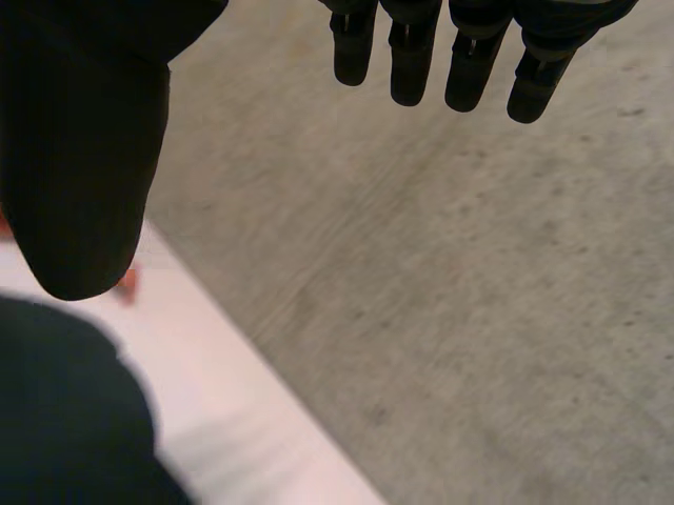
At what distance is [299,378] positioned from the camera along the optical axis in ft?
1.969

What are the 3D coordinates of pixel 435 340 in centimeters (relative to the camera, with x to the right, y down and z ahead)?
(13.4, 12.0, 54.4)

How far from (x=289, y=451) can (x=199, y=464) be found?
0.452 ft

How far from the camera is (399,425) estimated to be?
0.545 meters

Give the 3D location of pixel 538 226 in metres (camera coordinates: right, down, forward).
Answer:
(0.259, -0.028, 0.520)

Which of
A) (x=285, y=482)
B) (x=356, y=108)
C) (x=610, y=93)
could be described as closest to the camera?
(x=285, y=482)

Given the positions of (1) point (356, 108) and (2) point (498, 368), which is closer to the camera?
(2) point (498, 368)

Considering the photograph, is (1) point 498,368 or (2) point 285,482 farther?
(1) point 498,368

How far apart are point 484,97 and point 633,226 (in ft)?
0.809

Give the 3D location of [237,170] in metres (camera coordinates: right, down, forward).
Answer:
(-0.157, -0.128, 0.682)

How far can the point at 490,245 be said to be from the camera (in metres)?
0.536

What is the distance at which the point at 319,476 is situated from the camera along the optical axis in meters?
0.478

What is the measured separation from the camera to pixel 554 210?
517 millimetres

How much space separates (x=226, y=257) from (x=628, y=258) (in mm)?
549

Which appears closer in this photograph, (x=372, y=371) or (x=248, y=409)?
(x=248, y=409)

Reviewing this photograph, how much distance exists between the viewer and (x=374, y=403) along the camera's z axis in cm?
56.0

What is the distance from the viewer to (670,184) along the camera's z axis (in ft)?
1.572

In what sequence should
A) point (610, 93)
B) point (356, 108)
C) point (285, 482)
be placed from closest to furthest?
point (285, 482)
point (610, 93)
point (356, 108)

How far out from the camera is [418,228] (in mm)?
571

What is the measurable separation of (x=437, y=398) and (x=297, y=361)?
0.662 feet

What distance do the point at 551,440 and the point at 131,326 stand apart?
0.499m

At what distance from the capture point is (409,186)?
583mm

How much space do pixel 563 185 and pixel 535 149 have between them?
0.059 meters
